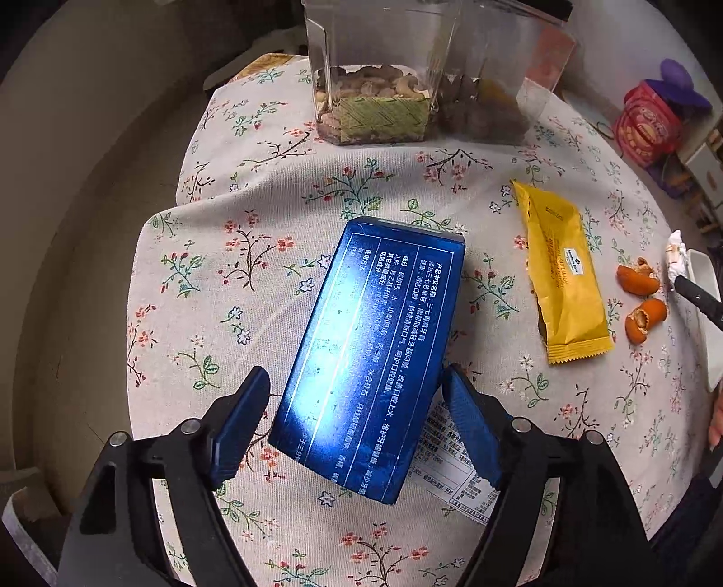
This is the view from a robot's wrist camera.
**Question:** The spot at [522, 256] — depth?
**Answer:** 0.163 meters

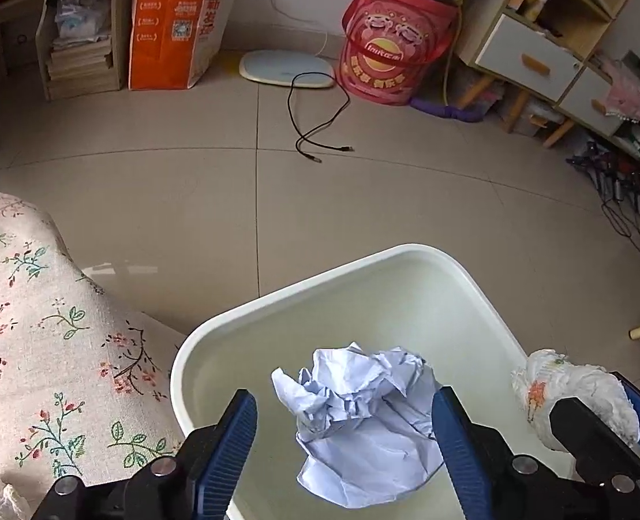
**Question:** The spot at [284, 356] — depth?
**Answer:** 0.235 meters

